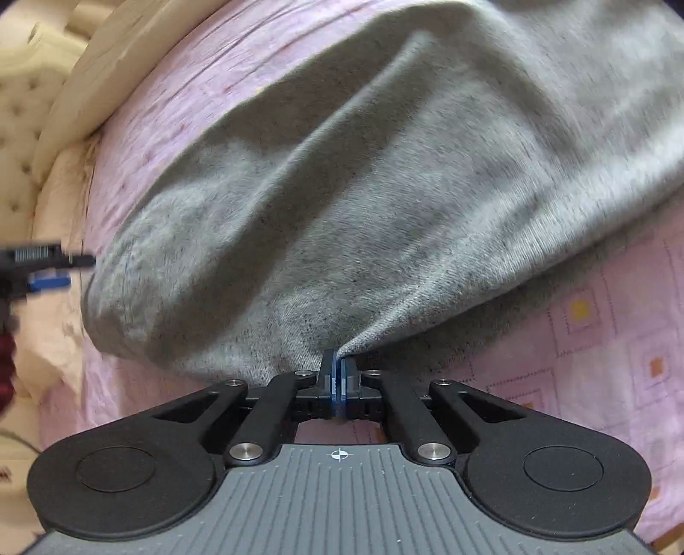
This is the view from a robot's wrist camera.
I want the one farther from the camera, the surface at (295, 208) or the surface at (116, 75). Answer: the surface at (116, 75)
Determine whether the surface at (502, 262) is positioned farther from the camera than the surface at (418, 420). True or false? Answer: true
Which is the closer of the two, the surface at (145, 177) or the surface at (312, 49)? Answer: the surface at (312, 49)
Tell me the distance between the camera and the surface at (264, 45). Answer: 27.4 cm
